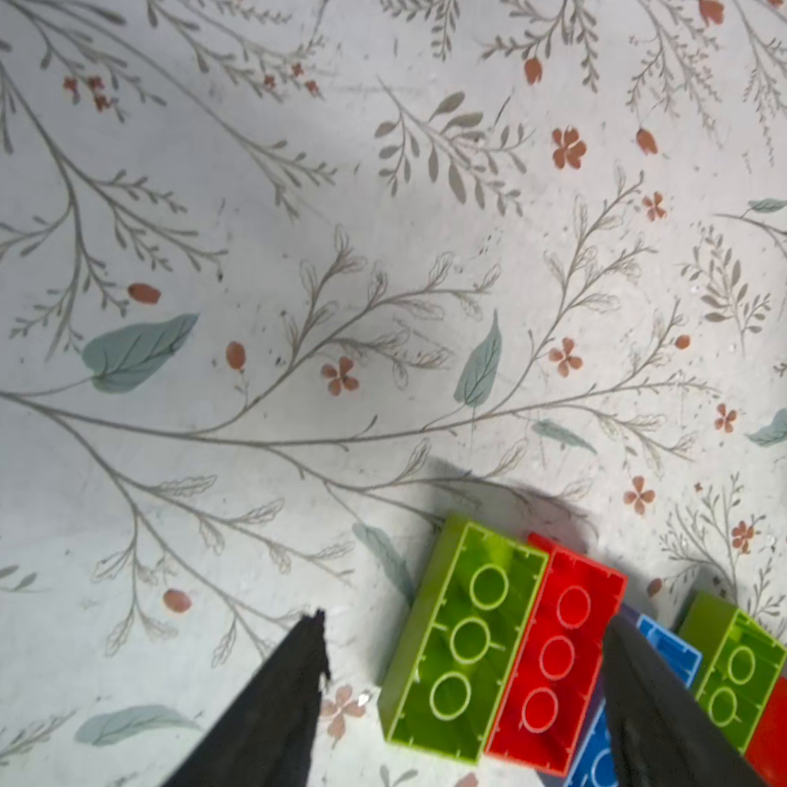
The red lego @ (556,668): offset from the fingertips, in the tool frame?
1.3in to the right, 2.6in down, 1.4in forward
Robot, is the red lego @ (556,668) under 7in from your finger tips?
yes
